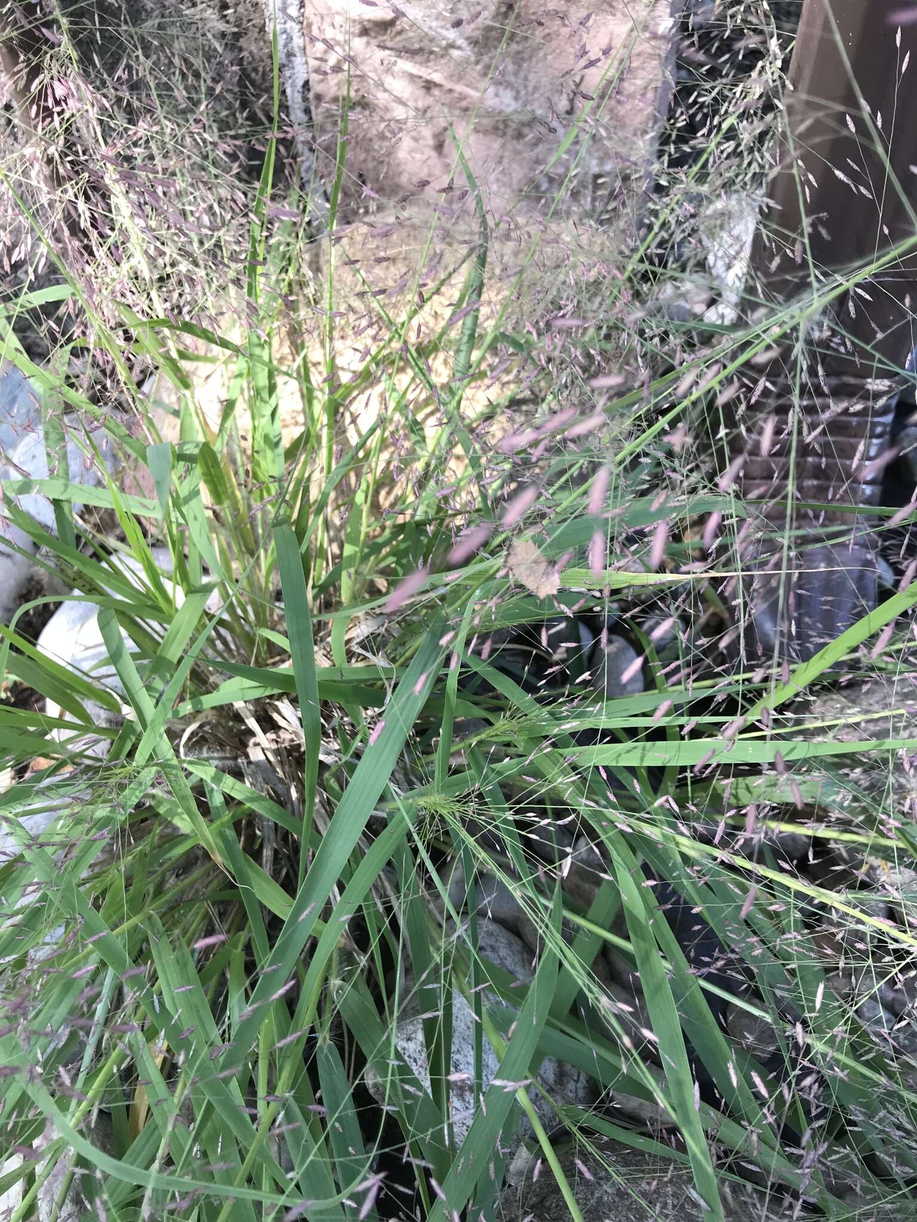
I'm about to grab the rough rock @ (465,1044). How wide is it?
13.0 centimeters
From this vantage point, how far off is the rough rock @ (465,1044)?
65.0 centimeters
